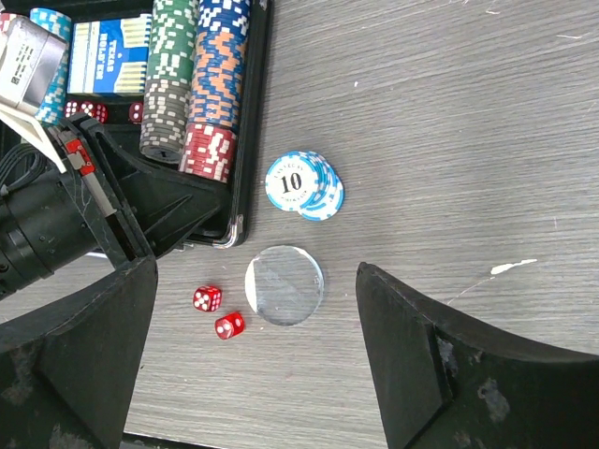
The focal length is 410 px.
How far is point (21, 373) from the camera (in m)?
0.068
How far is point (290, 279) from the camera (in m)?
0.317
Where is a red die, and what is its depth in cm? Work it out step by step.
Pixel: (230, 326)
Edges: (216, 333), (243, 319)
Apparent span = sqrt((243 - 216)^2 + (333 - 319)^2) = 30 px
True span: about 2.4 cm
Distance from the camera = focal length * true span / apparent span = 410 * 2.4 / 30 = 32.8 cm
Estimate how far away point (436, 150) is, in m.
0.278
